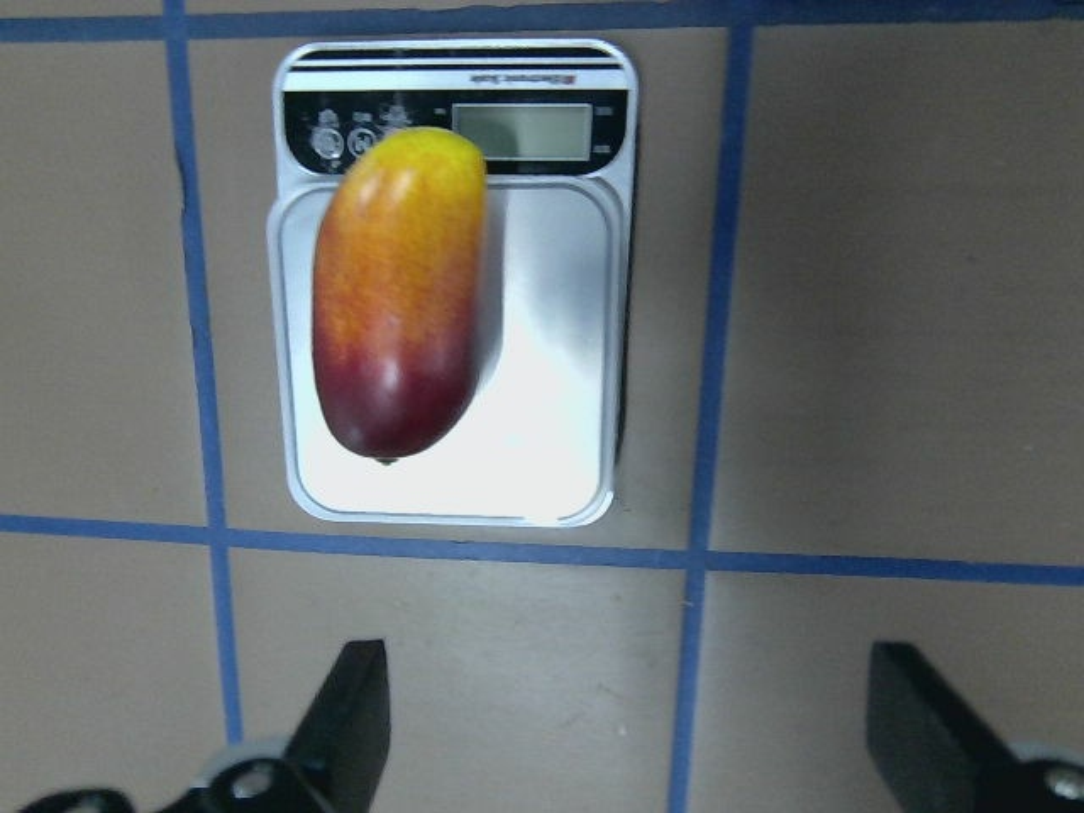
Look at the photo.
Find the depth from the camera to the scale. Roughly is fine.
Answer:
About 32 centimeters from the camera.
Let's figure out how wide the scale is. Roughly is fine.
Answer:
About 16 centimeters across.
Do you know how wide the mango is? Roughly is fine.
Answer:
The mango: about 6 centimeters.
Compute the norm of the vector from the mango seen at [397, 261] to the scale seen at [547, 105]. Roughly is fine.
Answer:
Close to 10 centimeters.
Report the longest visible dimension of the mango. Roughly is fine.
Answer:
I'd say 12 centimeters.
